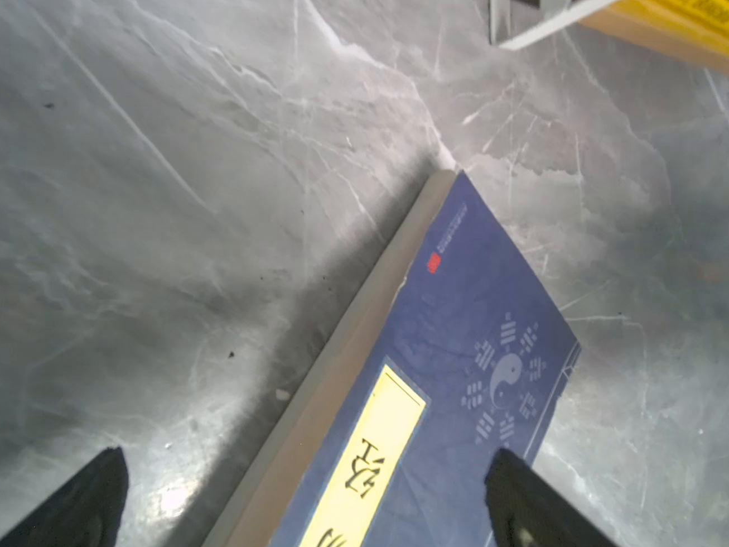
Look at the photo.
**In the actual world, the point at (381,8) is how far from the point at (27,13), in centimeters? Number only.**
11.9

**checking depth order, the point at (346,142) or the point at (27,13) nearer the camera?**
point at (27,13)

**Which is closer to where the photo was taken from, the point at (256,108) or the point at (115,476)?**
point at (115,476)

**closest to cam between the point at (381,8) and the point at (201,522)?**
point at (201,522)

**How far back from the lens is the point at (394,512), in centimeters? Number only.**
14.7

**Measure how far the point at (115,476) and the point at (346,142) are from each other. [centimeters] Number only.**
12.1

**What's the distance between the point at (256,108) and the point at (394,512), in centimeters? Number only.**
14.7

